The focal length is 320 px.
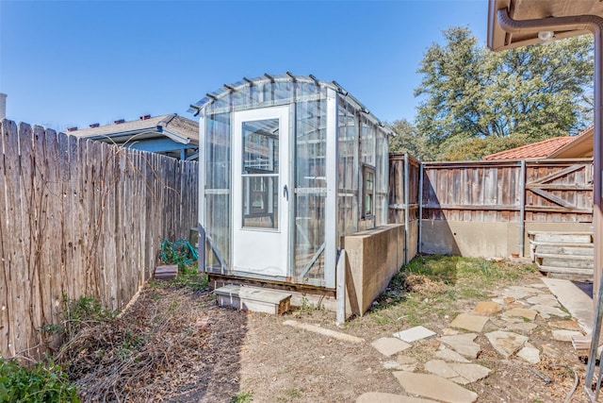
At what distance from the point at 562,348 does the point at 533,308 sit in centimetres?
129

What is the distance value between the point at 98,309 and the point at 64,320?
1.05 feet

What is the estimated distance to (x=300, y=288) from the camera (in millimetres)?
4160

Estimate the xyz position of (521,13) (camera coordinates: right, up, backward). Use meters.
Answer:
(2.05, 1.75, -3.02)

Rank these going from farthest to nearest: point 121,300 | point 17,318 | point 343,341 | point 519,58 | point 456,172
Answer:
point 519,58, point 456,172, point 121,300, point 343,341, point 17,318

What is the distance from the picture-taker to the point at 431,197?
307 inches

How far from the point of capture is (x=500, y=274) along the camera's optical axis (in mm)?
6012

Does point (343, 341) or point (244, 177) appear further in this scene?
point (244, 177)

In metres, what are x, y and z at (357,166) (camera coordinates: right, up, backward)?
(0.83, 0.52, -4.81)

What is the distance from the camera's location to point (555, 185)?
6.82 m

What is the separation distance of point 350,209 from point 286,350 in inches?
82.5

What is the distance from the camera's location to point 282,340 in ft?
10.9

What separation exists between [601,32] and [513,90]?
583 inches

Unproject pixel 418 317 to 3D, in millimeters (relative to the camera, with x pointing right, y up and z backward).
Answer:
(1434, -1417, -3951)

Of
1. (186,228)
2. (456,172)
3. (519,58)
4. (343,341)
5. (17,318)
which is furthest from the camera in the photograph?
(519,58)

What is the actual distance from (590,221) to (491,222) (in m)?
1.76

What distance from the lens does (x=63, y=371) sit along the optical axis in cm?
255

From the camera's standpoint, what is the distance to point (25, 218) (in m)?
2.58

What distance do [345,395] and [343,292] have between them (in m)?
1.42

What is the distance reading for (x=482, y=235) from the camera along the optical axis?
7.37 meters

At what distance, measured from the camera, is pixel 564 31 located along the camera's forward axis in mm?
3146

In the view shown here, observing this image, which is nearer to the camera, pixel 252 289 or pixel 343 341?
pixel 343 341

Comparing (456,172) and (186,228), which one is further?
(456,172)
